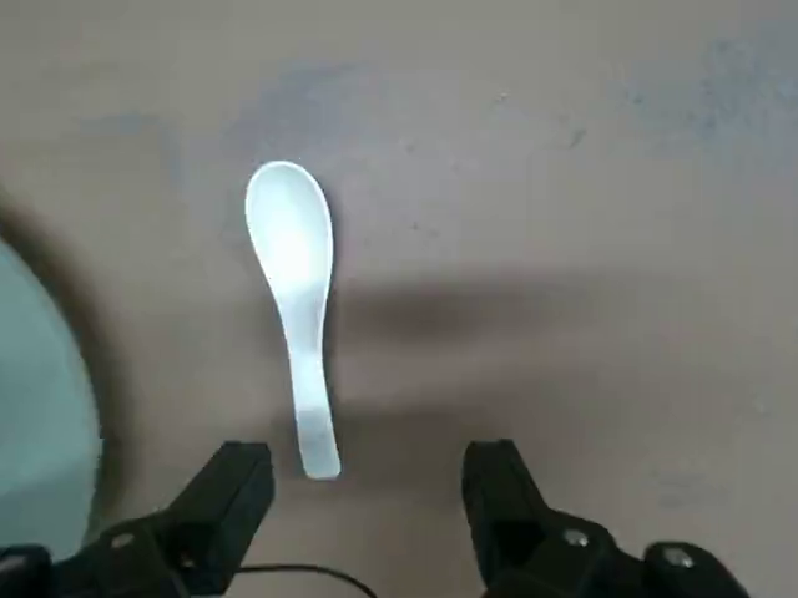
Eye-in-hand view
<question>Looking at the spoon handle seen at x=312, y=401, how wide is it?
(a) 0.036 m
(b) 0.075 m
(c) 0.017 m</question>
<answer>c</answer>
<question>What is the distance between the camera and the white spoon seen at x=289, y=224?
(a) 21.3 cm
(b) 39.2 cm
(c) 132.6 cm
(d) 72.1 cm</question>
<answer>a</answer>
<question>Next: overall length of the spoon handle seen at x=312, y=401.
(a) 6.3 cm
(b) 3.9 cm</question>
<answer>a</answer>
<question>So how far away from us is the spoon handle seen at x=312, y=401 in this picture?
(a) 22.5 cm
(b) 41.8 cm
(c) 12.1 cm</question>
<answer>a</answer>
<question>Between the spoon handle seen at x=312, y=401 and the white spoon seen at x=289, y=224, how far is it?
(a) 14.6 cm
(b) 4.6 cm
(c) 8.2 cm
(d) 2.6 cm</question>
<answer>c</answer>
